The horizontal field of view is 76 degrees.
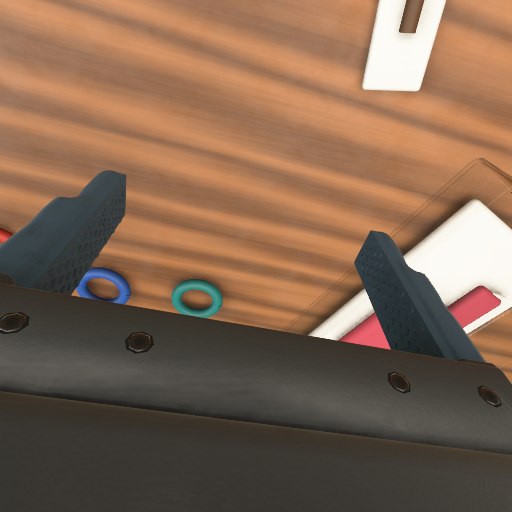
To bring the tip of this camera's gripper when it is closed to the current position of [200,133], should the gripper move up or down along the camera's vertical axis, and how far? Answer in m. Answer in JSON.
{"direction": "up", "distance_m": 0.121}

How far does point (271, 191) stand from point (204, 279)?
0.571ft

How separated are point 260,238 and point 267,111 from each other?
16.5 centimetres

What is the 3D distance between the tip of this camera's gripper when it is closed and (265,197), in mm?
271

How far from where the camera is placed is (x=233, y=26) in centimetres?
31.0

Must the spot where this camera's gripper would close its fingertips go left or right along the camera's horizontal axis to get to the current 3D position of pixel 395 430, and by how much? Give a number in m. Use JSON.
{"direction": "right", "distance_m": 0.027}

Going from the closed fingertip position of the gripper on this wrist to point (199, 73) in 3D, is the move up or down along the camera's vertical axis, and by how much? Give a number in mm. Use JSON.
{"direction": "up", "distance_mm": 169}

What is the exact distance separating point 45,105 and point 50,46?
0.192 ft

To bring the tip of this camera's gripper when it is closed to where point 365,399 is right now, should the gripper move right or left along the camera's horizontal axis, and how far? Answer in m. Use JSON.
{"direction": "right", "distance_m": 0.023}

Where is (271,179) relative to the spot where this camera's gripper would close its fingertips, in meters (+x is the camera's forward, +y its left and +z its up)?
(0.250, -0.022, 0.078)

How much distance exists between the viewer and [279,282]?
0.502 metres

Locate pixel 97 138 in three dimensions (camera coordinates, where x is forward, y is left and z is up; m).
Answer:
(0.371, 0.178, 0.132)

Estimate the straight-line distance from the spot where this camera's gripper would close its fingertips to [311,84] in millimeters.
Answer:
255

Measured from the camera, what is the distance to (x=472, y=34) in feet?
1.034

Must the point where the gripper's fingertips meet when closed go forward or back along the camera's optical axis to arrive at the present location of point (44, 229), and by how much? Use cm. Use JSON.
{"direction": "back", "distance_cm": 5.7}

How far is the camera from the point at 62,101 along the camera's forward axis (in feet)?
1.140

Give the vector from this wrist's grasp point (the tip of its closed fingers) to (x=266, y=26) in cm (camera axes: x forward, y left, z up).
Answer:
(15.8, -1.2, 20.1)

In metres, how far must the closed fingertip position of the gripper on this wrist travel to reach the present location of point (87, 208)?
0.068

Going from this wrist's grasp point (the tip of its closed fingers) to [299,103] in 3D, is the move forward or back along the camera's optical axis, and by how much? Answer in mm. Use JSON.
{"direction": "forward", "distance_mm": 199}

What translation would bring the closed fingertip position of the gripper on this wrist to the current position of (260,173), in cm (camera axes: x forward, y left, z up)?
(24.5, -0.8, 8.4)
